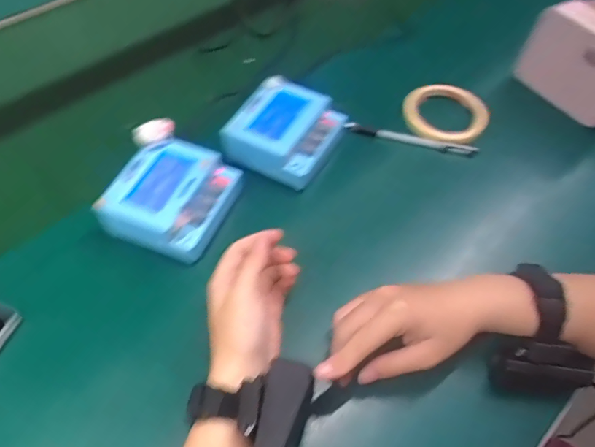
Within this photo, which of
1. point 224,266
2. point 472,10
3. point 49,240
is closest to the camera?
point 224,266

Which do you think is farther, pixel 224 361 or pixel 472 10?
pixel 472 10

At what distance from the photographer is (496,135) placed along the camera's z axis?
0.520 meters

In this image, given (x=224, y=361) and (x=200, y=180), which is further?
(x=200, y=180)

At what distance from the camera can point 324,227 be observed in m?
0.590

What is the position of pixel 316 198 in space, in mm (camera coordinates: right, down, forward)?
(25, -32, 574)

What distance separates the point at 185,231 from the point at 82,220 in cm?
10.4

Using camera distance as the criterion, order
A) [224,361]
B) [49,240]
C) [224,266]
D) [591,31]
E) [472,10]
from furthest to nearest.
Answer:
[472,10], [591,31], [49,240], [224,266], [224,361]

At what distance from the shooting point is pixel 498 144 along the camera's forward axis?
511 millimetres

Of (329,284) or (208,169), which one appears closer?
(208,169)

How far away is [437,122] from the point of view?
578 mm

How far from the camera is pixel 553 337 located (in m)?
0.352

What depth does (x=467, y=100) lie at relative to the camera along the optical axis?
0.558m

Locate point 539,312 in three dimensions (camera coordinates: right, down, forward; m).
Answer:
(0.189, 0.069, 0.349)

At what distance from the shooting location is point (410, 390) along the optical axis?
380mm

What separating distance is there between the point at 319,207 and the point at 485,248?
0.213 metres

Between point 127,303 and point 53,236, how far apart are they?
0.320 ft

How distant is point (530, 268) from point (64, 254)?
1.387ft

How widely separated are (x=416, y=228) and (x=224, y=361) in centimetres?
33.0

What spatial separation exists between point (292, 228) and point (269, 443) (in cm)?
34.7

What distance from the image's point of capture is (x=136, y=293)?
0.456 meters

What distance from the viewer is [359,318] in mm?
342

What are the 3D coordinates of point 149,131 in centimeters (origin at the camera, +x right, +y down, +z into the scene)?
(-14.4, -9.0, 43.7)
